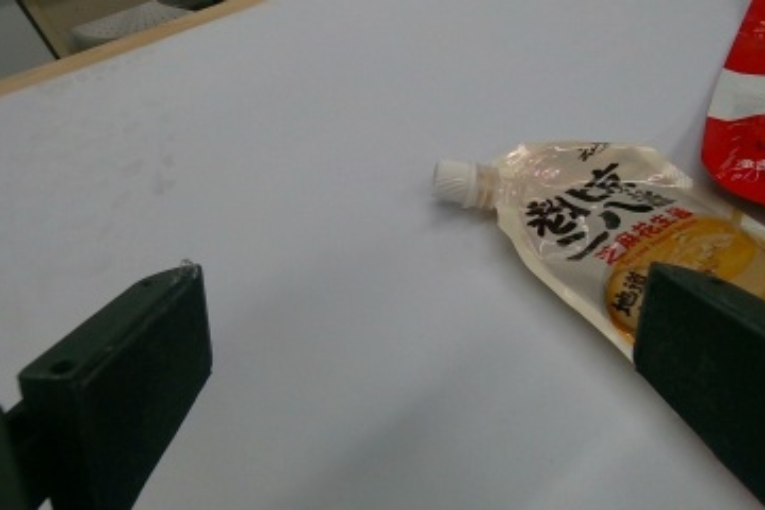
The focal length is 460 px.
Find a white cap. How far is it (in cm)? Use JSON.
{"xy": [455, 183], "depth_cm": 19.7}
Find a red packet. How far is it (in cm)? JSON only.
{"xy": [763, 117], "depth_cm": 20.9}
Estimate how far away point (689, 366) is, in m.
0.080
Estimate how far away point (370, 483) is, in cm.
14.2
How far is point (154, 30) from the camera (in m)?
0.419
